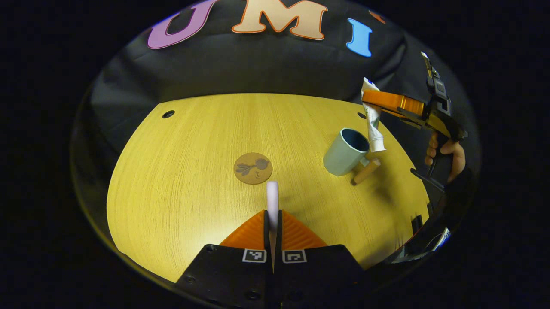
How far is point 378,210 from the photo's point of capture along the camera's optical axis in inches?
10.82

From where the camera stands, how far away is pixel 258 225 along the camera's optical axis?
115 mm

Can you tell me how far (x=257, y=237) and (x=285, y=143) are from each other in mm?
336

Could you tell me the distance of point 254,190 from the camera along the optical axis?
11.16 inches

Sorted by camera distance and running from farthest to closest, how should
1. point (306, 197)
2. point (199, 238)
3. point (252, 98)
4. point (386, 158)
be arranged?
point (252, 98)
point (386, 158)
point (306, 197)
point (199, 238)

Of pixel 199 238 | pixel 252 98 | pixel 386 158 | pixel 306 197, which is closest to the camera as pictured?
pixel 199 238

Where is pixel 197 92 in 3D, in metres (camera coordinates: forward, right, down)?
(0.553, -0.393, -0.373)

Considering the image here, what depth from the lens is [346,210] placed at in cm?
27.2

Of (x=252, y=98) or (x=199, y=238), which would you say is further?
(x=252, y=98)

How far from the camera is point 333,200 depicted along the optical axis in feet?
0.951

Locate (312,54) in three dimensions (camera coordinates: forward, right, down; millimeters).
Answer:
(477, 183, -563)

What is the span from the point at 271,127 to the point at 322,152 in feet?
0.621

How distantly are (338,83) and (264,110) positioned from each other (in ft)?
1.740

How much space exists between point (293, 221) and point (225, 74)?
692 mm

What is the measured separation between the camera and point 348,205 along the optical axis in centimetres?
28.3

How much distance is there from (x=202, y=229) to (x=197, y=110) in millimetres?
492

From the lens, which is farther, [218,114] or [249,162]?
[218,114]

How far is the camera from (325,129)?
48.4cm

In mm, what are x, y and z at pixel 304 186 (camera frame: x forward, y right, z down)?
(308, 68, 81)

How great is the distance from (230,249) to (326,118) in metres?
0.601

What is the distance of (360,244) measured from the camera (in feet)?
0.693

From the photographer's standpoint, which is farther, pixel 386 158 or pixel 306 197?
pixel 386 158

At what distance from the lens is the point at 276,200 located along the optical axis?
0.138 meters
